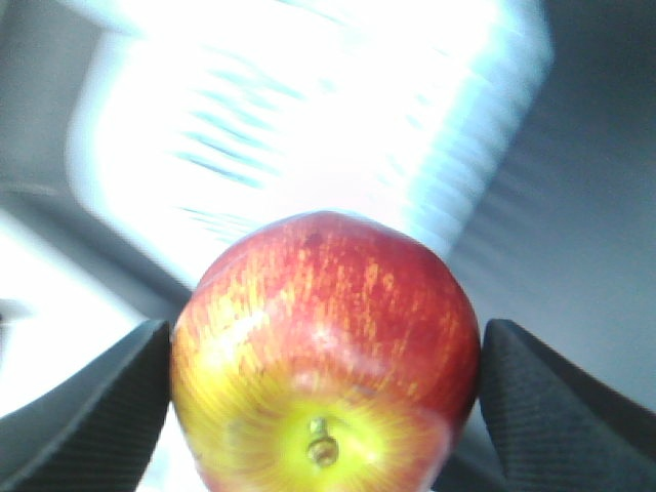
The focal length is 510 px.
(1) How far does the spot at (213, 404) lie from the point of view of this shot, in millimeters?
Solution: 106 mm
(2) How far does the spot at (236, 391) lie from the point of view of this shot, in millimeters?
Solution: 103 mm
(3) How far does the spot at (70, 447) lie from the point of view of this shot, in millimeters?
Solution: 78 mm
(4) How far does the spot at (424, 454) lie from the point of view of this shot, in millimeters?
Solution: 111 mm
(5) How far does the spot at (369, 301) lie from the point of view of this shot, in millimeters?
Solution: 109 mm
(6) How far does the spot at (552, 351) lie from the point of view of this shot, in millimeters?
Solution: 106 mm
